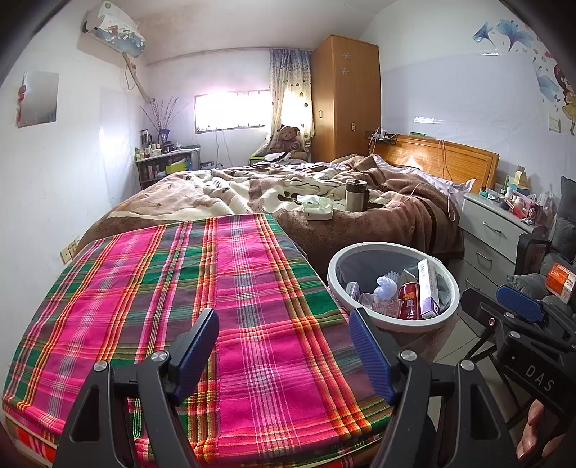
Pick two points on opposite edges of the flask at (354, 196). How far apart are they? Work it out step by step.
Physical size ≈ 8.7 cm
Endpoints: (345, 196), (368, 196)
Size in the image = 368 - 345 = 23 px
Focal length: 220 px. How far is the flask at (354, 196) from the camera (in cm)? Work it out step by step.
Distance = focal length · physical size / size in the image = 220 · 8.7 / 23 = 83.2 cm
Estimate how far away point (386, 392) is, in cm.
6.3
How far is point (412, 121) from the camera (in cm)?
144.3
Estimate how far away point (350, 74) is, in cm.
159.9
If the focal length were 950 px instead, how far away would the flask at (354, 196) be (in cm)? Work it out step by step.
Distance = focal length · physical size / size in the image = 950 · 8.7 / 23 = 359.3 cm
